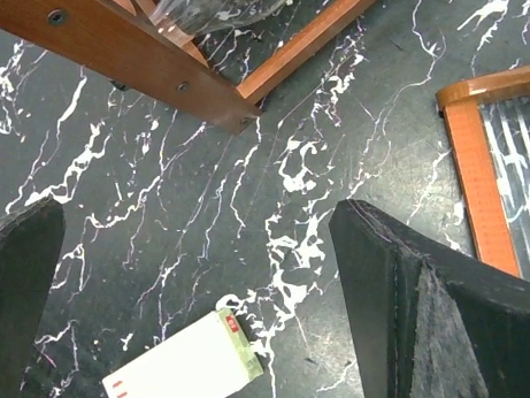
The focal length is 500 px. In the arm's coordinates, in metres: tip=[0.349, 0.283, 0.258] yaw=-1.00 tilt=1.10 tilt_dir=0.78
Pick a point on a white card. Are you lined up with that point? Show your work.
White card: pixel (179, 376)
Going straight down, the gripper lands at: (338, 229)
Gap right in the image ≈ -0.114 m
Gap up in the image ≈ -0.104 m
Image right, in the arm's axes = (cos(yaw), sin(yaw)) = (cos(-1.00), sin(-1.00)) = (0.540, -0.841)
Image up, in the arm's axes = (-sin(yaw), cos(yaw)) = (0.841, 0.540)
Move = gap right * image right + gap up * image up = -0.114 * (0.540, -0.841) + (-0.104) * (0.841, 0.540) = (-0.149, 0.040) m
Target = tip + move = (0.349, 0.283) + (-0.149, 0.040) = (0.200, 0.323) m
Length of the move = sqrt((-0.149)^2 + 0.040^2) = 0.154 m
Lined up (within 0.02 m)? 0.154 >= 0.02, so no
